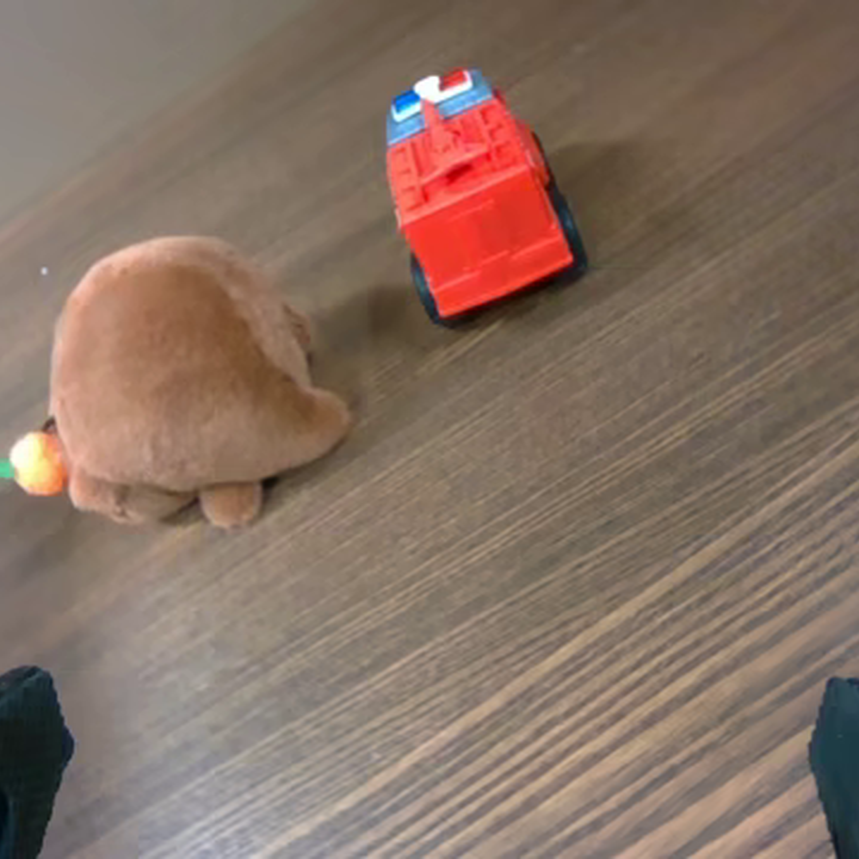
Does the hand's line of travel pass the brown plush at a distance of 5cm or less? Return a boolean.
False

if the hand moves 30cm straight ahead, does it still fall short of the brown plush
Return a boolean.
False

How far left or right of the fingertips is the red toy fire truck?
Right by 1.4cm

